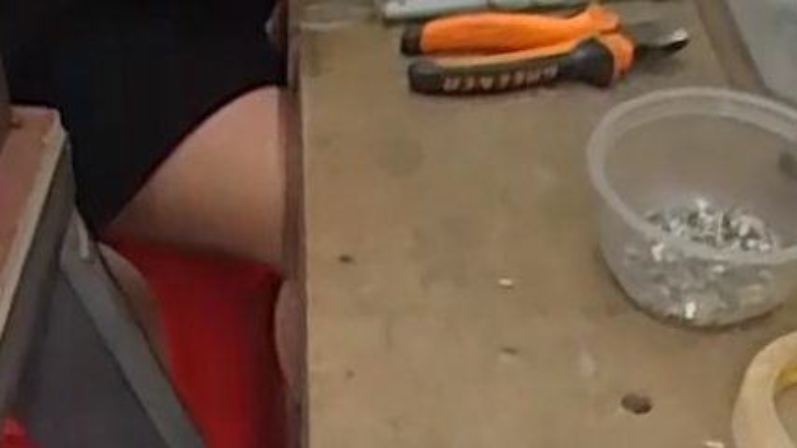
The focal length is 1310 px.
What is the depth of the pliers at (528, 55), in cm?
70.2
